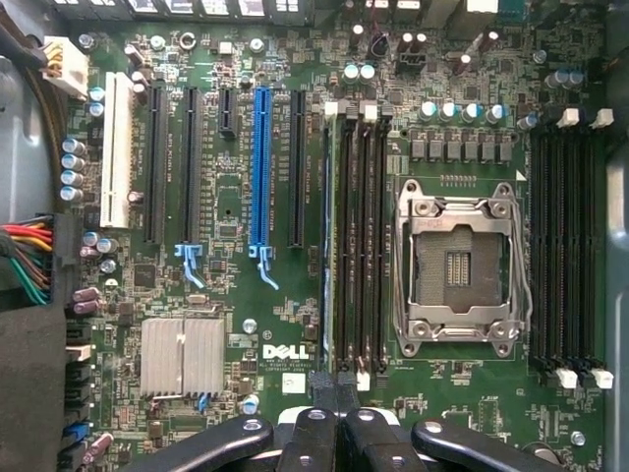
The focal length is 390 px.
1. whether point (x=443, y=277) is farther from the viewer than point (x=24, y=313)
Yes
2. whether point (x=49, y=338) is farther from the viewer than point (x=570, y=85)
No
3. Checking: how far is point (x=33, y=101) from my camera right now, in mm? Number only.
210
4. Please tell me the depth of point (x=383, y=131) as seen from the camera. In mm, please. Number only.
220
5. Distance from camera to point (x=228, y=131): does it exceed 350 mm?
No
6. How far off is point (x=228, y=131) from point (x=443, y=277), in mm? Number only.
149
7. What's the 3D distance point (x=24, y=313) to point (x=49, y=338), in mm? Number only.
22
